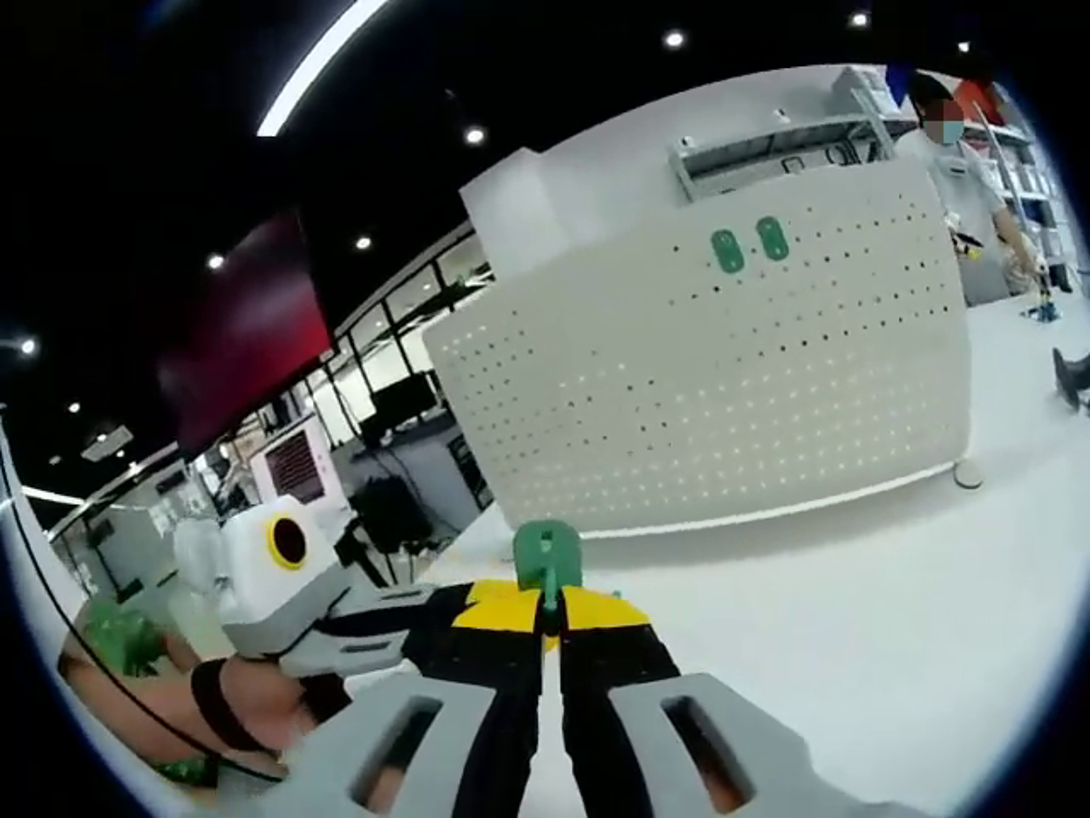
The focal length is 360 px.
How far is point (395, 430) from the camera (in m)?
2.727
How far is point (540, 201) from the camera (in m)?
2.401
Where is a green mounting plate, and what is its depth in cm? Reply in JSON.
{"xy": [545, 553], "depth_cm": 12.6}
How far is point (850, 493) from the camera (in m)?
0.324
